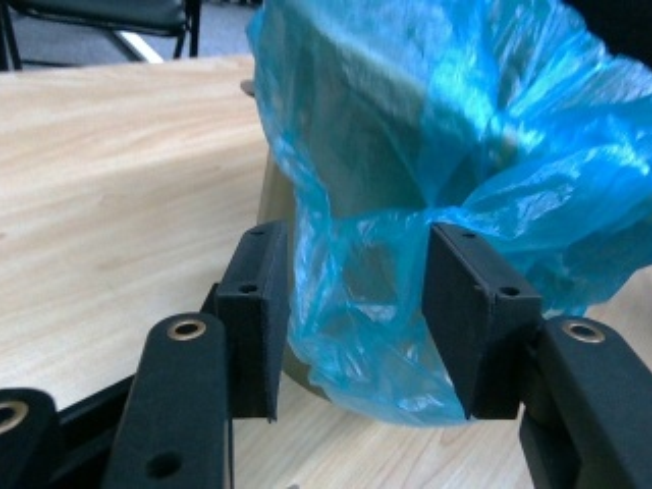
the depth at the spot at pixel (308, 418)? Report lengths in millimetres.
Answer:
259 millimetres
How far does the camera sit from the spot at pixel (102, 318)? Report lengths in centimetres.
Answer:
26.2 centimetres
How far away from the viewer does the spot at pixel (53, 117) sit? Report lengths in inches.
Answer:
14.8 inches
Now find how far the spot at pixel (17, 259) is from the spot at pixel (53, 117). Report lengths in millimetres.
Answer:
166 millimetres
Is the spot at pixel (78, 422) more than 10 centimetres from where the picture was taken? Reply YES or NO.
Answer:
NO
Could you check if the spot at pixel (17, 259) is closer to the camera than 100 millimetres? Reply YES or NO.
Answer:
NO
